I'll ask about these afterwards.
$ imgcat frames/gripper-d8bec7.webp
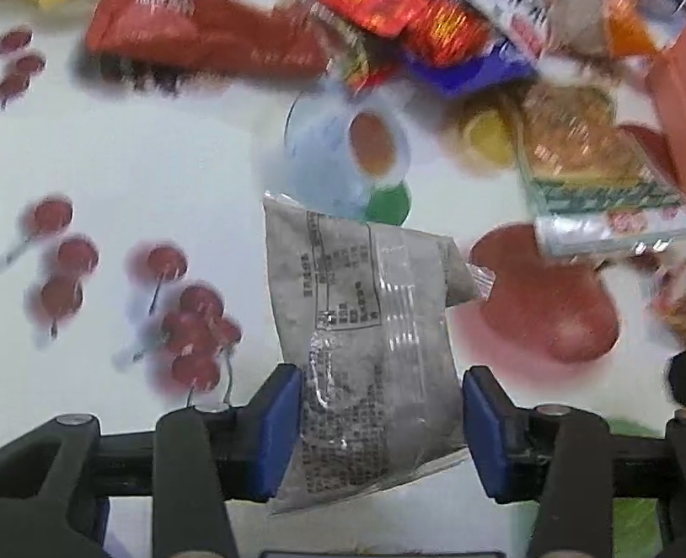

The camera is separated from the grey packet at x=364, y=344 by 15.8 centimetres.
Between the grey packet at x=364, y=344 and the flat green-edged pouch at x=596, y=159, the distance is 27.3 centimetres.
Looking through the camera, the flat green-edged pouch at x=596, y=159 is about 36.7 centimetres away.
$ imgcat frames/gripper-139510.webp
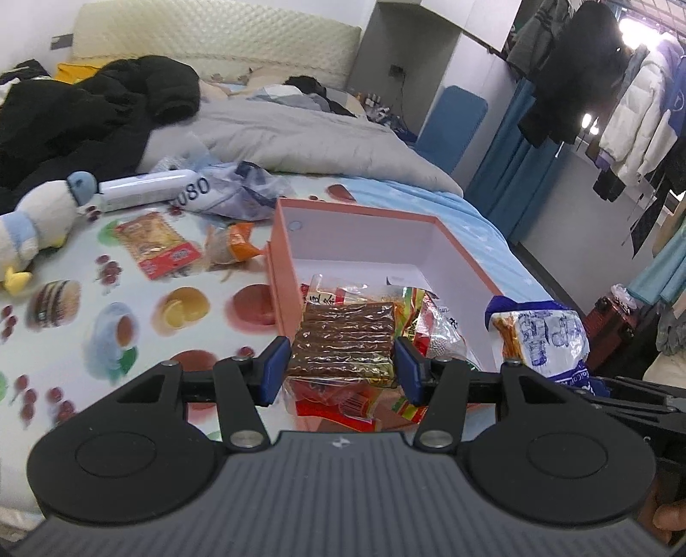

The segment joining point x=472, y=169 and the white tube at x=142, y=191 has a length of 247.1 centimetres.
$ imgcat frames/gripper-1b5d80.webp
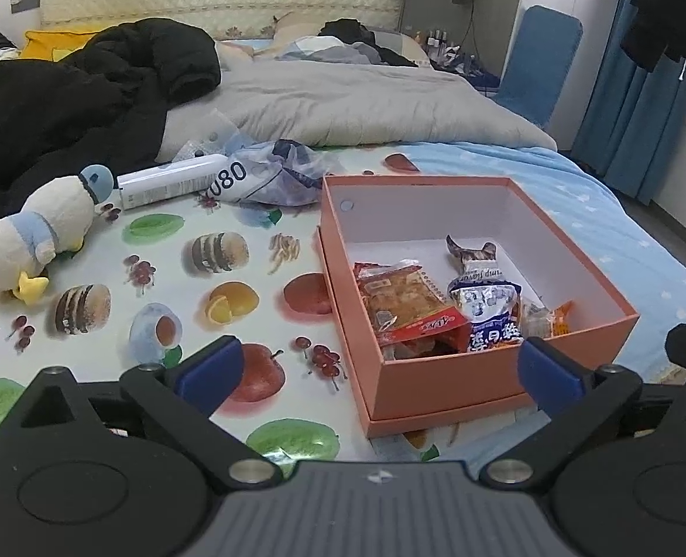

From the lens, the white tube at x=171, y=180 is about 71.1 centimetres away.
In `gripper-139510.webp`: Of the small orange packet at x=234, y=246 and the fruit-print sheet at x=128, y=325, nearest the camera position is the fruit-print sheet.
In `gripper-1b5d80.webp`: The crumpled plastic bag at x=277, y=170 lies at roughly 70.9 centimetres from the camera.
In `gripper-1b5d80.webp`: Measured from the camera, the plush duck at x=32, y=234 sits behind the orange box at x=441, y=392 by 10.0 centimetres.
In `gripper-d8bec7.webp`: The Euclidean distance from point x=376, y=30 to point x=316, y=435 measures 27.9 centimetres.
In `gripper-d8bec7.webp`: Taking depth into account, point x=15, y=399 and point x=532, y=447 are 20.0 centimetres apart.
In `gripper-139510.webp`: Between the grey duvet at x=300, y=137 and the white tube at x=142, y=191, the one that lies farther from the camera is the grey duvet.
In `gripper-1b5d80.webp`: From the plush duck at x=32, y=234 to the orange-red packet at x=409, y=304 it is 52.4 centimetres.
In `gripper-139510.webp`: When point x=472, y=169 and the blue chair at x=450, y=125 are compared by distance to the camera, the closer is the blue chair at x=450, y=125.
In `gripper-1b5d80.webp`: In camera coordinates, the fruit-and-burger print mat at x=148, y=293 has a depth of 56.5 centimetres.
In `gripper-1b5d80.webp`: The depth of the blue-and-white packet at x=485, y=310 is 52.6 centimetres.
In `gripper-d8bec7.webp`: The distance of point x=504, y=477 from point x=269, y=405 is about 4.5 centimetres.
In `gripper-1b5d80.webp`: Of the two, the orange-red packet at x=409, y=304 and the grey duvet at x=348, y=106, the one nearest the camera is the orange-red packet.
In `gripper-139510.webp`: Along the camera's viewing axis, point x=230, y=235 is 49.4 centimetres out.
